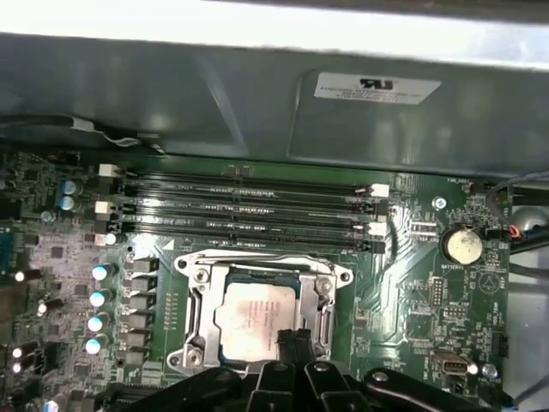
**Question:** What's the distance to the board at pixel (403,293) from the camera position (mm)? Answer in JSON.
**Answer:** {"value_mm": 198}

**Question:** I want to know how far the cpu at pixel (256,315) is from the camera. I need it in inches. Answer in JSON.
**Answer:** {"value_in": 7.5}

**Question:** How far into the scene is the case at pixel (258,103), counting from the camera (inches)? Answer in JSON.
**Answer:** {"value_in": 4.4}

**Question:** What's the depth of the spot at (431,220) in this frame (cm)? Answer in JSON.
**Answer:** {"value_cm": 19.9}

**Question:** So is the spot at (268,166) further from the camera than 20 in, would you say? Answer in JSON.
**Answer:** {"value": false}

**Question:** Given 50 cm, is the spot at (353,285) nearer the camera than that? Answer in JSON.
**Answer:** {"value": true}

